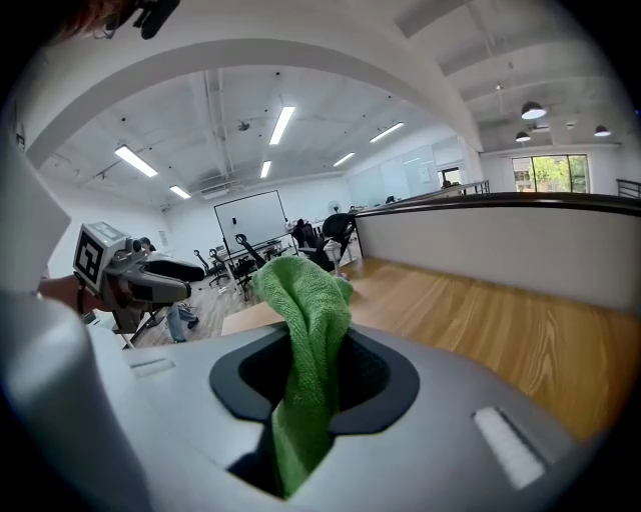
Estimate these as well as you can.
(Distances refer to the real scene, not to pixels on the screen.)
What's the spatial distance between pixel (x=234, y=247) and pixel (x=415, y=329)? 111.8 inches
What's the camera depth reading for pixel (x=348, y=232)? 39.0 inches
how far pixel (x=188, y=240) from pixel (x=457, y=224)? 263.8 inches
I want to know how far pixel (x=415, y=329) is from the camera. 12.3 inches
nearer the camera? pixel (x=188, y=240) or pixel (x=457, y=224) pixel (x=457, y=224)
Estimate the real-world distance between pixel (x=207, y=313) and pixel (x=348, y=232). 117.7 inches
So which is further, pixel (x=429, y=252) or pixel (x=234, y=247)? pixel (x=234, y=247)
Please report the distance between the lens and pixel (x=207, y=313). 93.1 inches
